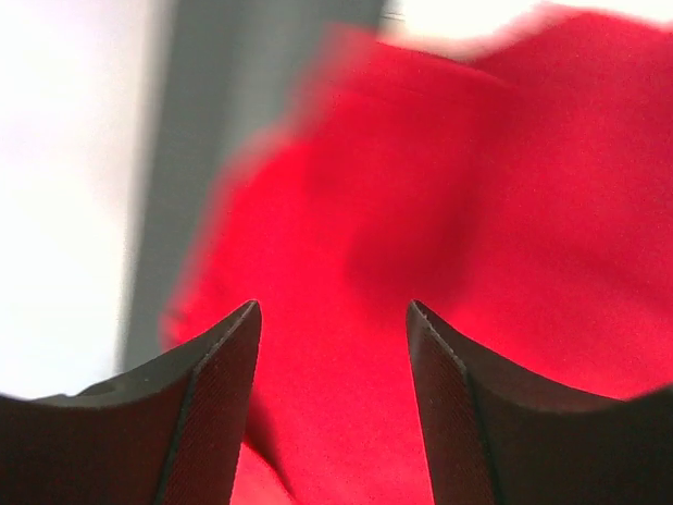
Query: Range to the surface at (257, 478), in centimetres? Round it.
Result: 24
Query: Say which is nearer to the lens: the surface at (228, 256) or the surface at (577, 353).
Result: surface at (577, 353)
Query: For this image, is the surface at (203, 229) less than 50 centimeters away from the camera?
Result: Yes
Query: Estimate the distance between the camera and the surface at (528, 278). Give it in centimetres. Round it.
Result: 16
Query: What's the distance from my viewpoint to the surface at (89, 39), in centimetres? Round it.
Result: 23
Query: What depth does the camera see the surface at (152, 202) at, in centimetres? Round it.
Result: 24
